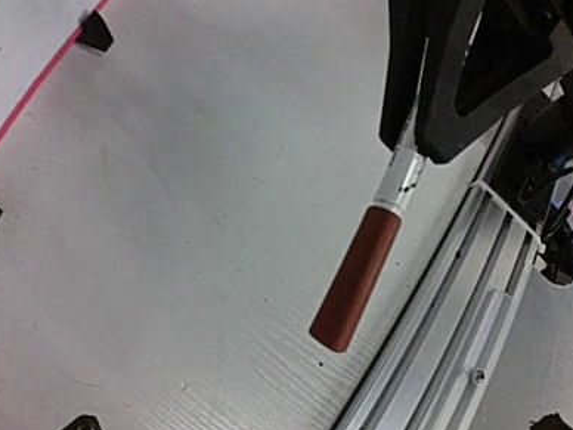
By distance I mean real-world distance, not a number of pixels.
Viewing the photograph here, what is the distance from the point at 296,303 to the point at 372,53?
0.881ft

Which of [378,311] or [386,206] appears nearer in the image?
[386,206]

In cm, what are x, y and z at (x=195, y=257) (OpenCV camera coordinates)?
(-5.9, 2.8, 32.2)

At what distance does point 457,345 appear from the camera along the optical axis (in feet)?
1.196

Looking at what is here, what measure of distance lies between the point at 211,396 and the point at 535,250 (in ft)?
1.087

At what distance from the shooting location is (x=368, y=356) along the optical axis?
34.4 cm

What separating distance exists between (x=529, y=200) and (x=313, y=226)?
0.235m

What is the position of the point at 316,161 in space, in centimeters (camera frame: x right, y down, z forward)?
(2.4, -4.2, 39.2)

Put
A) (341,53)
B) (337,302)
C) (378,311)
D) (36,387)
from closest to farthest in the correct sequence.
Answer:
(337,302) < (36,387) < (378,311) < (341,53)

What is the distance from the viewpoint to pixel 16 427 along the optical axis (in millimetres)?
237

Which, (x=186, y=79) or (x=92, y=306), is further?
(x=186, y=79)

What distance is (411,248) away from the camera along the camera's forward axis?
0.397 metres

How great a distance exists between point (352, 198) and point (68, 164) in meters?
0.212

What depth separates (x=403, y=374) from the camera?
340 mm

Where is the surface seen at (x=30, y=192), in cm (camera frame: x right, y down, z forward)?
(-16.3, -1.3, 29.1)

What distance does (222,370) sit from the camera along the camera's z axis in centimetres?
30.0

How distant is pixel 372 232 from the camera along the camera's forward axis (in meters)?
0.139

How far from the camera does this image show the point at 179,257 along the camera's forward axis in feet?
1.040

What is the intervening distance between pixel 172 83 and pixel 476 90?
0.263 meters

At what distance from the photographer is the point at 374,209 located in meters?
0.141

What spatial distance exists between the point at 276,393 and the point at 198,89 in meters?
0.227

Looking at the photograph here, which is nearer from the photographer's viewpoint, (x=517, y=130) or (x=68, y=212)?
(x=68, y=212)

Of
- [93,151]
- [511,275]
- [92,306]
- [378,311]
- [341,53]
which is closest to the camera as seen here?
[92,306]
